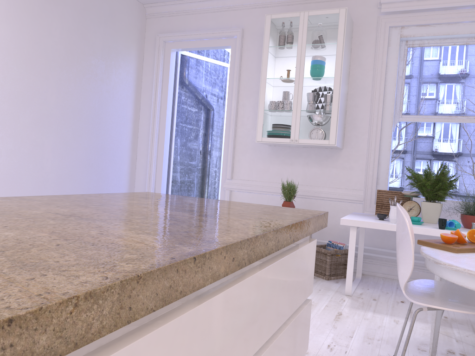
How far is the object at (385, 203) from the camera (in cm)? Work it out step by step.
Endpoints: (376, 199), (410, 199)
True size: about 31.3 cm
Size in the image = 410 - 376 = 34 px
Focal length: about 410 px
Distance from the camera = focal length * true size / size in the image = 410 * 31.3 / 34 = 377.4 cm
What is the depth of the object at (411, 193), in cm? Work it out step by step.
Endpoints: (402, 192), (421, 194)
True size: about 17.2 cm
Size in the image = sqrt((421 - 402)^2 + (194 - 192)^2) = 19 px
Distance from the camera = focal length * true size / size in the image = 410 * 17.2 / 19 = 371.2 cm
